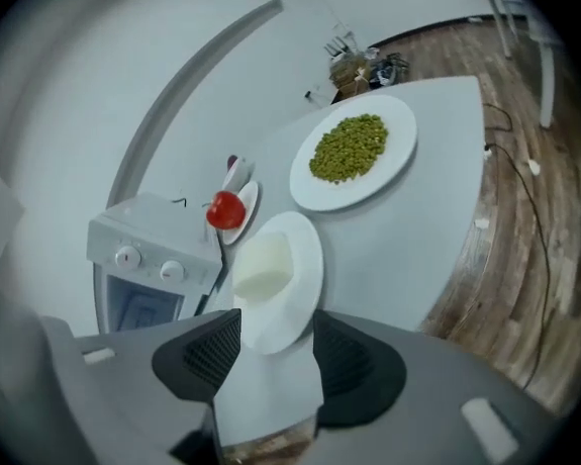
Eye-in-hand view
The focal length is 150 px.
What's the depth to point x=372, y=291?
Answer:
93 millimeters.
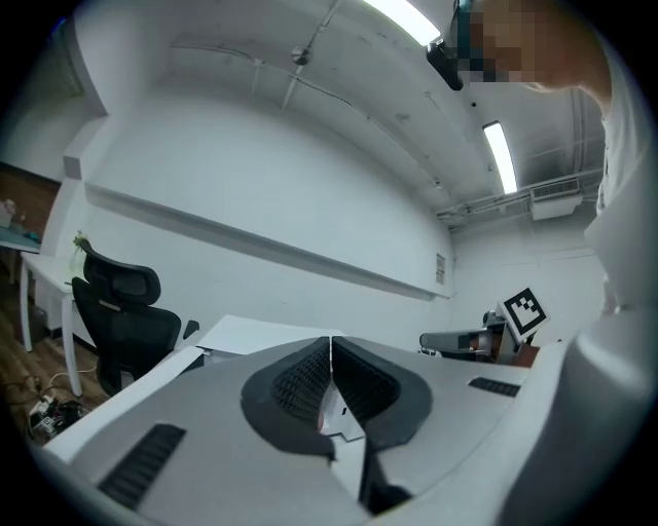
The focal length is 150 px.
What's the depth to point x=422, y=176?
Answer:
2011 millimeters.
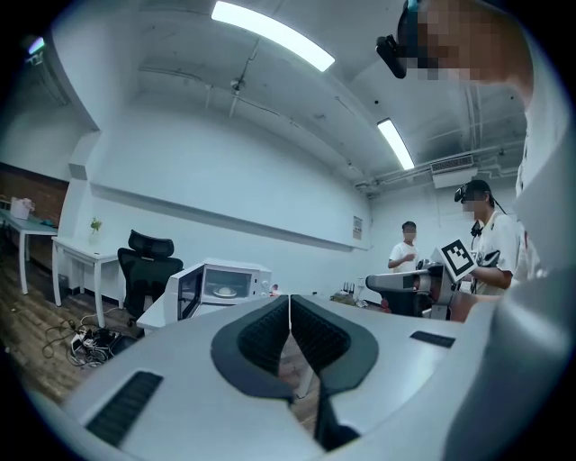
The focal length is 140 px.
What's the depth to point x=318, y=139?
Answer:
2011 millimeters.
